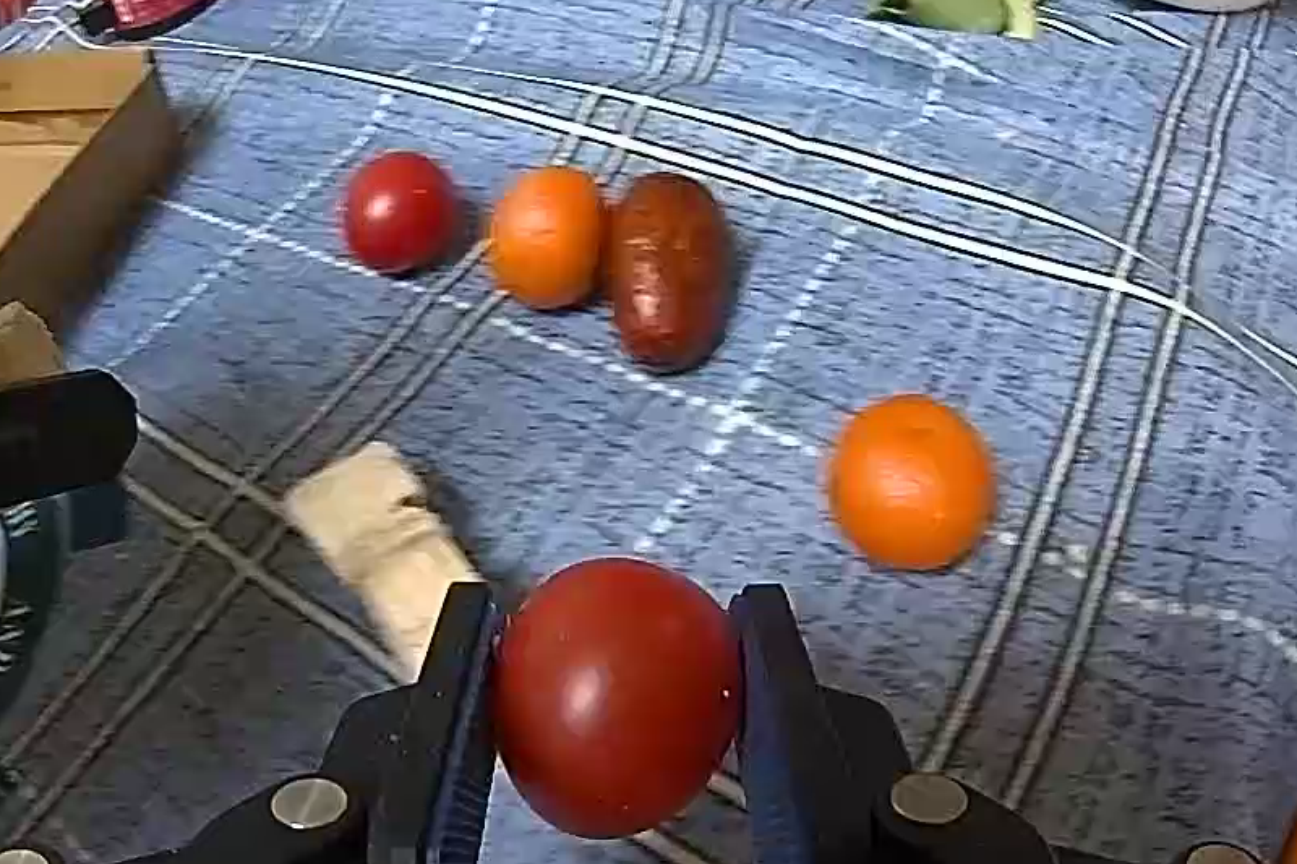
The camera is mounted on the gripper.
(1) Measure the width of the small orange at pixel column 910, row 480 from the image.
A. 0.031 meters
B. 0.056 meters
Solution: A
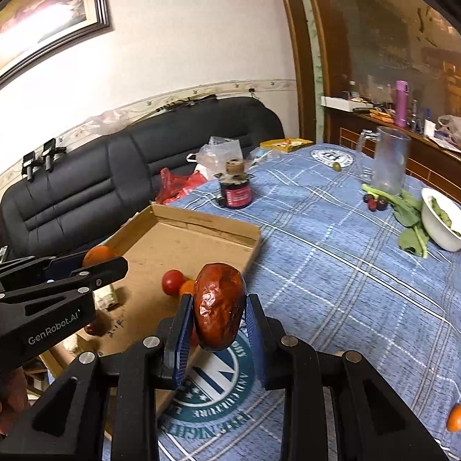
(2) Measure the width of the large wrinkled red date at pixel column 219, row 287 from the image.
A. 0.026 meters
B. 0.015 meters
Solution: A
